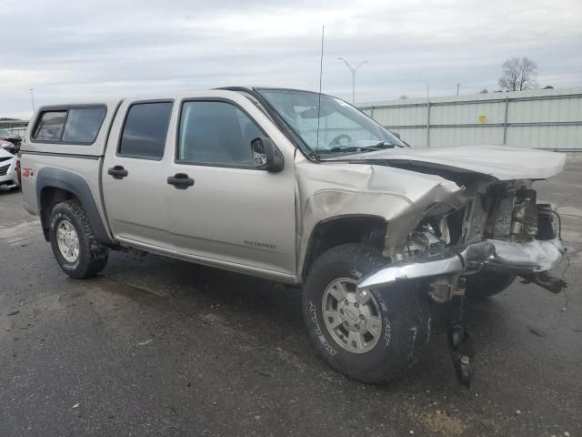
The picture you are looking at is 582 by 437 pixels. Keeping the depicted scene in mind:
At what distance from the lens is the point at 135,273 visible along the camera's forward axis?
226 inches

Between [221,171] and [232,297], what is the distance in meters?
1.52

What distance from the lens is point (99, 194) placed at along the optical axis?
486 centimetres

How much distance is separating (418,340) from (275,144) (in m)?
1.58

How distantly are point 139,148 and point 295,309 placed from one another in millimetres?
1998

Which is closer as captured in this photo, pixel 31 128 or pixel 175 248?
pixel 175 248

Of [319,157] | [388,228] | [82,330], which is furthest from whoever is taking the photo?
[82,330]

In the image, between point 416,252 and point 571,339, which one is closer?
point 416,252

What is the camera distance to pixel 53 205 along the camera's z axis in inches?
222

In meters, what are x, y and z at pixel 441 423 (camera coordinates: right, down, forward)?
(0.83, 1.14, 2.80)

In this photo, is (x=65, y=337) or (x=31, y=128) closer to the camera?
(x=65, y=337)

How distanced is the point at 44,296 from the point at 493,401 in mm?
4247

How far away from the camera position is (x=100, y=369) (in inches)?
138

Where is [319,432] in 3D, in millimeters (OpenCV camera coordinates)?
(156, 1166, 2752)

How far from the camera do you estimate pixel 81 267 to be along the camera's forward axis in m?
5.34

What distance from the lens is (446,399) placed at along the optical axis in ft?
9.96

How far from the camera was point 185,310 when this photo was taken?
4.53 m

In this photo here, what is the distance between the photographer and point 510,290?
4.83 metres

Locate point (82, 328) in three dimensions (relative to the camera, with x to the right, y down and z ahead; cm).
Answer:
(-175, 92, 423)

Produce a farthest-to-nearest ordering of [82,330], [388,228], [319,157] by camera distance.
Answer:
[82,330] → [319,157] → [388,228]

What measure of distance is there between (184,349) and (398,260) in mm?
1812

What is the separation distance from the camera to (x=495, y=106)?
793 inches

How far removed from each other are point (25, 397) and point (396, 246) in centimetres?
250
